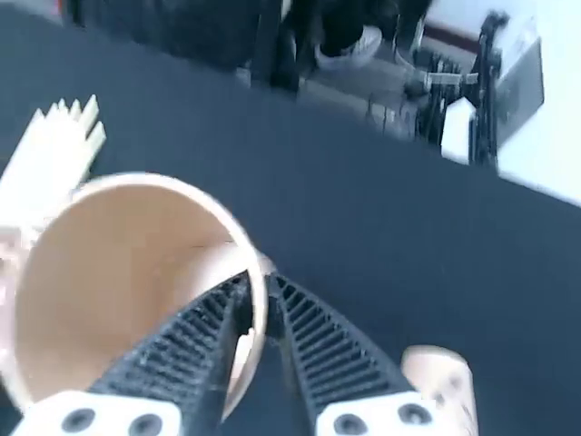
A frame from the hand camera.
How far do you reckon the spot at pixel x=13, y=123 is from the spot at pixel x=212, y=180, in cm? Just the number.
21.0
what depth is the spot at pixel x=13, y=123 at
[cm] Just the number.
42.1
How far away from the viewer does the spot at pixel x=438, y=271 sit, in cm? Just the number.
44.8
What's the 3D distance the spot at pixel x=330, y=63 to the spot at pixel x=438, y=271, in cm? Just the number.
155.3
Give the 3D distance separating the spot at pixel x=344, y=350 and the spot at pixel x=262, y=169. [cm] Just the number.
38.1
Is the spot at pixel x=262, y=169 more remote from the camera than the spot at pixel x=330, y=63?
No.
